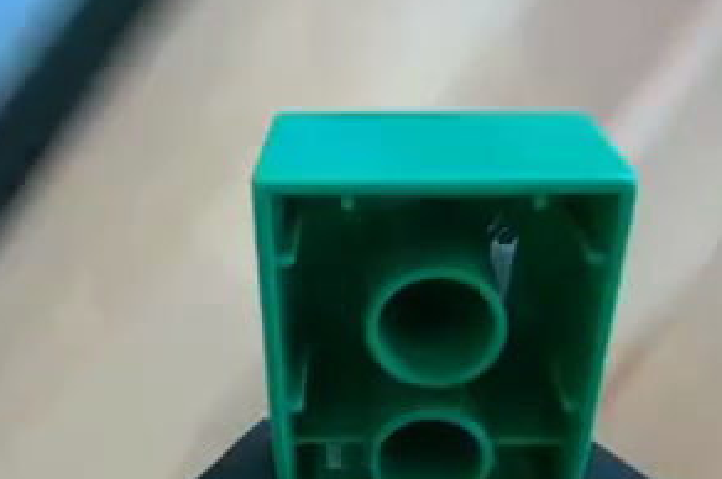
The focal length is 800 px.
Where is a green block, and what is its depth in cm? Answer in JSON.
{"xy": [443, 218], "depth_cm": 7.6}
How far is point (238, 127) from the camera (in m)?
0.285
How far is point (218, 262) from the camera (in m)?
0.275
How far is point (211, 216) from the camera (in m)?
0.279
